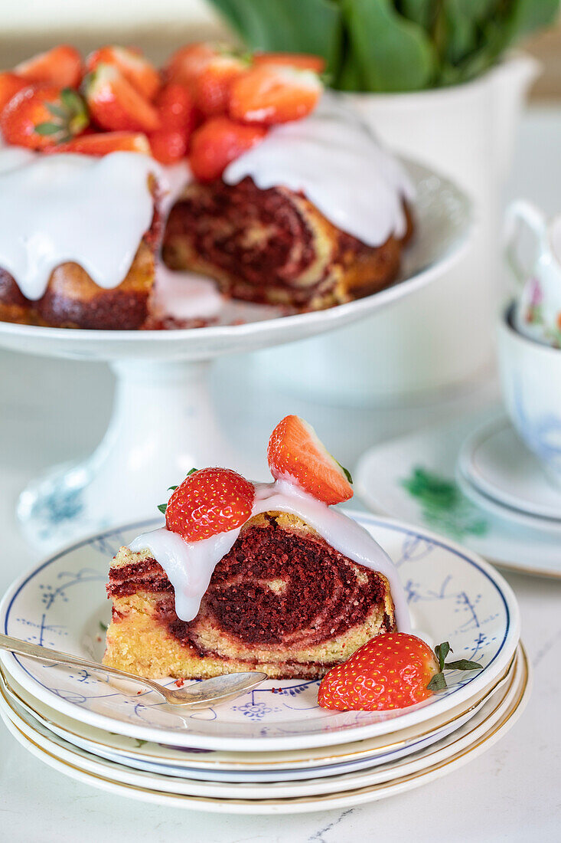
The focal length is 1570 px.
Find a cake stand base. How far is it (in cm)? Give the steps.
Pixel: (131, 454)
Opposite edges: (31, 542), (210, 367)
Apparent size = √((210 - 31)² + (542 - 367)²) = 250 px
True size ≈ 10.8 cm
Distance = focal length · true size / apparent size = 1570 · 10.8 / 250 = 67.8 cm
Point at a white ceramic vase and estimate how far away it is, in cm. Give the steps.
Pixel: (465, 289)
Opposite edges: (369, 403), (516, 54)
Apparent size = √((516 - 369)² + (403 - 54)²) = 379 px
True size ≈ 19.6 cm
Distance = focal length · true size / apparent size = 1570 · 19.6 / 379 = 81.2 cm
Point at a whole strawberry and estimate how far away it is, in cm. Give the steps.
Pixel: (388, 674)
Opposite edges: (318, 693), (479, 664)
Apparent size = √((479 - 318)² + (693 - 664)²) = 164 px
True size ≈ 5.1 cm
Distance = focal length · true size / apparent size = 1570 · 5.1 / 164 = 48.8 cm
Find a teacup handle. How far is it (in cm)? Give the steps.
Pixel: (512, 233)
Opposite edges: (518, 283), (525, 200)
Apparent size = √((525 - 518)² + (283 - 200)²) = 83 px
True size ≈ 3.5 cm
Distance = focal length · true size / apparent size = 1570 · 3.5 / 83 = 66.2 cm
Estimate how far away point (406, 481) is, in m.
0.66
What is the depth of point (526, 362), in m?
0.62
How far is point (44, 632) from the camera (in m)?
0.52
